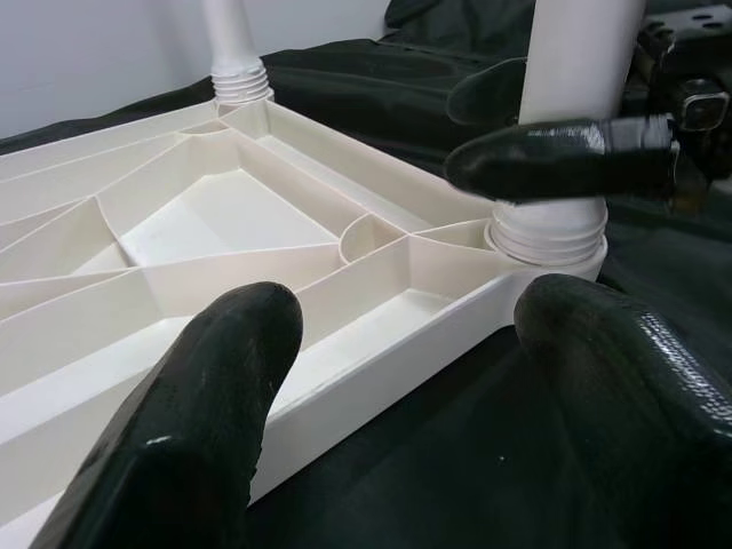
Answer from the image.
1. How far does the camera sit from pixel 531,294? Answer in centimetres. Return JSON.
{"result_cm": 9.5}
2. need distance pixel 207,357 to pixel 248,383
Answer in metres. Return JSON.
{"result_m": 0.008}
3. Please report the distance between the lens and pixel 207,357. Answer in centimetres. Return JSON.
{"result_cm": 6.5}
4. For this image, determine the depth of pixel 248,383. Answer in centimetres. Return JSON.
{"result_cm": 7.0}
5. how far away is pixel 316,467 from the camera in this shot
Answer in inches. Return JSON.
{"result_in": 5.2}
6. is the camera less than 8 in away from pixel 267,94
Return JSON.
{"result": false}
